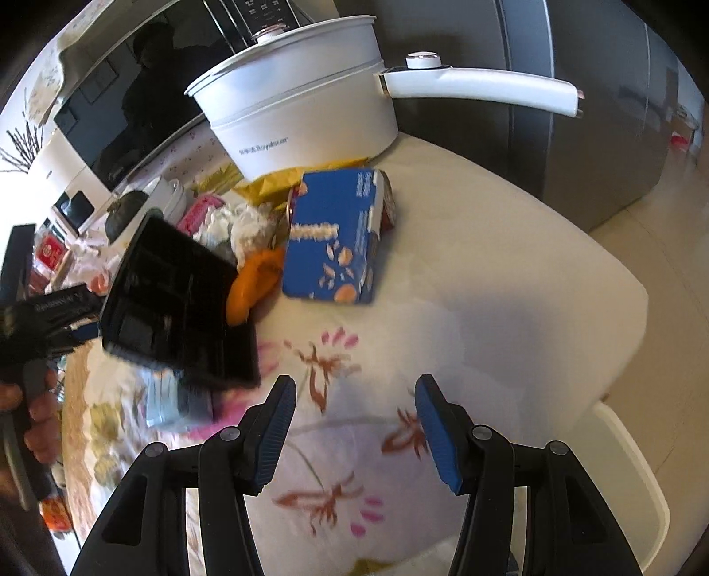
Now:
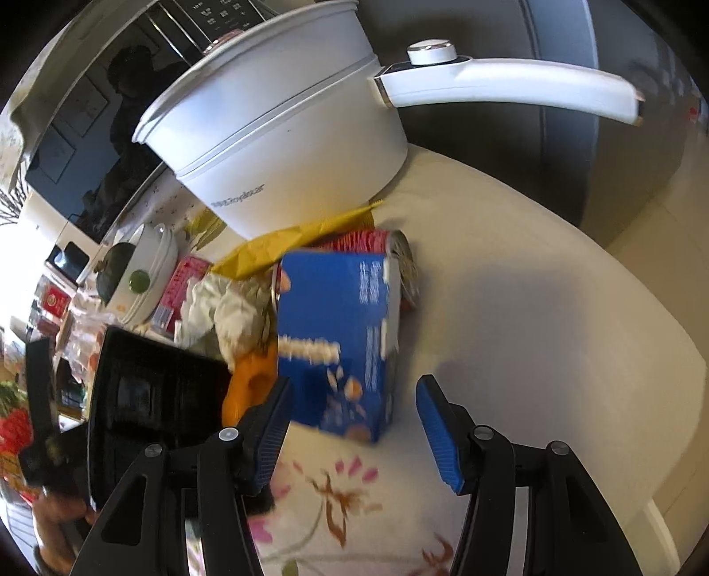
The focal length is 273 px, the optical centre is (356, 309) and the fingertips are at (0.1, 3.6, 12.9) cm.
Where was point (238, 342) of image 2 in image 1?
[252, 241]
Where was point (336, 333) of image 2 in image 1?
[336, 218]
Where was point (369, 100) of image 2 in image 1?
[373, 90]
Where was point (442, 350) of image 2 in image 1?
[413, 252]
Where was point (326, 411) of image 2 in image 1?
[321, 278]
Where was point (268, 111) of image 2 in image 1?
[299, 86]
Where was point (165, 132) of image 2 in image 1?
[213, 91]
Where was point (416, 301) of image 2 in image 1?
[394, 221]
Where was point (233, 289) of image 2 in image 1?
[251, 208]
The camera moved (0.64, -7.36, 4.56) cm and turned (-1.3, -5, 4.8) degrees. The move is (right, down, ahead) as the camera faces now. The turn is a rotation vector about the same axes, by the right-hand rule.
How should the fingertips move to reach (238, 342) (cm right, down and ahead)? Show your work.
In image 1: (252, 241)
Lens distortion: small
With the camera's turn undone = (252, 241) rotated by (1.3, 5, -4.8) degrees = (273, 244)
Parallax in y = 244 - 342 = -98 px
Pixels from centre = 244 - 309 = -65 px
Depth = (focal length * move down - pixels from centre * move ahead) / parallax = (273 * (-7.36) - (-65) * 4.56) / (-98) = (-2009.28 - (-296.4)) / (-98) = -1712.88 / (-98) = 17.5 cm
Right of the camera ~ -8.1 cm
Down from the camera ~ 2.3 cm
Offset = (right, down, depth) - fingertips = (-8.1, 2.3, 17.5) - (0.1, 3.6, 12.9) = (-8.2, -1.3, 4.6) cm
Between the fingers? no
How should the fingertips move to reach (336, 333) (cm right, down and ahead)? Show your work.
In image 1: (336, 218)
Lens distortion: small
With the camera's turn undone = (336, 218) rotated by (1.3, 5, -4.8) degrees = (352, 212)
Parallax in y = 212 - 333 = -121 px
Pixels from centre = 212 - 309 = -97 px
Depth = (focal length * move down - pixels from centre * move ahead) / parallax = (273 * (-7.36) - (-97) * 4.56) / (-121) = (-2009.28 - (-442.32)) / (-121) = -1566.96 / (-121) = 13.0 cm
Right of the camera = (x - centre x) * depth / focal length = (336 - 356) * 13.0 / 273 = -1.0 cm
Down from the camera = (y - centre y) * depth / focal length = (333 - 309) * 13.0 / 273 = 1.1 cm
Offset = (right, down, depth) - fingertips = (-1.0, 1.1, 13.0) - (0.1, 3.6, 12.9) = (-1.1, -2.5, 0.1) cm
Between the fingers? no
